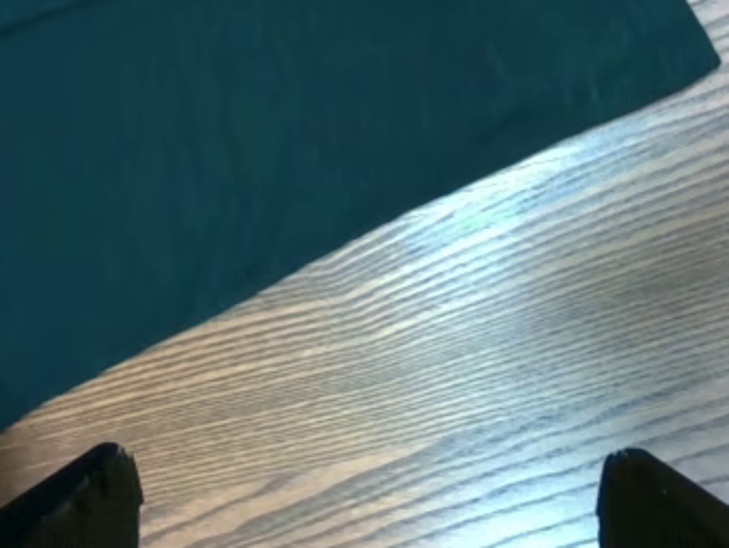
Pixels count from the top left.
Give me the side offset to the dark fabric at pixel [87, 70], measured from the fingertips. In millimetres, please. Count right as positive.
-133
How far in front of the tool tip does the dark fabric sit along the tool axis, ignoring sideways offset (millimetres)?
257
